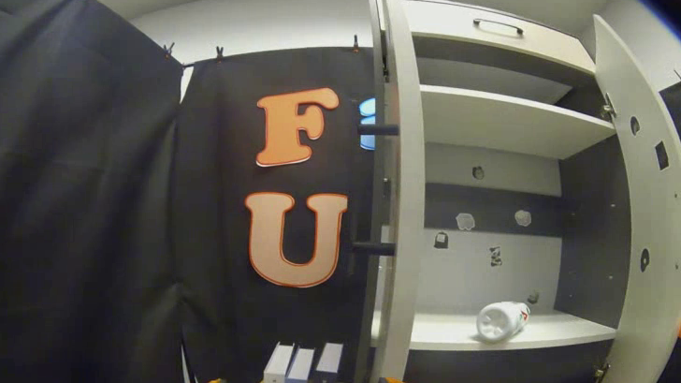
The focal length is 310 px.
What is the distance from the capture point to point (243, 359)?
792mm

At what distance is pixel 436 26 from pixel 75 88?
2.734 ft

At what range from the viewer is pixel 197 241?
847mm

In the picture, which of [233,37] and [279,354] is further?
[233,37]

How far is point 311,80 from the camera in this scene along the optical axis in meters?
1.012

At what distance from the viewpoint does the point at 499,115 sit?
1.704ft

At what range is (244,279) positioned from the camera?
847 mm

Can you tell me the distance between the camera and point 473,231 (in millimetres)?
726

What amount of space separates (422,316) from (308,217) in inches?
17.97

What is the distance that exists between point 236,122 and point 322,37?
21.87 inches

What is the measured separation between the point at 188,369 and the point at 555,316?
1.124 meters

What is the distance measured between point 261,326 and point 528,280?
2.683 ft

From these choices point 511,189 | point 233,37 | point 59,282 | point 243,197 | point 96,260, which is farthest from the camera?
point 233,37

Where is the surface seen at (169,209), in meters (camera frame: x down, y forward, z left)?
(0.048, 0.857, 0.550)

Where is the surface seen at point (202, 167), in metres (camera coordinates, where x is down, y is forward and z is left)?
(-0.104, 0.910, 0.448)

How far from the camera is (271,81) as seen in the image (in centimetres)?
102.2

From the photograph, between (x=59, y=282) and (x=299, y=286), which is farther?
(x=299, y=286)

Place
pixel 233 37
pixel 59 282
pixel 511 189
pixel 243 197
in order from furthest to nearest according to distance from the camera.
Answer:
pixel 233 37 → pixel 243 197 → pixel 511 189 → pixel 59 282

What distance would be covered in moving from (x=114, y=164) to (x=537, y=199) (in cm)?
116.5

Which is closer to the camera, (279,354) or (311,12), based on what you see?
(279,354)

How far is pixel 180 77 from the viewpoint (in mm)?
984

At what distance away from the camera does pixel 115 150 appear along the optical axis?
25.29 inches

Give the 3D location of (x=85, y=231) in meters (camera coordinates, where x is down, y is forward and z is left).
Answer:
(0.079, 0.513, 0.599)
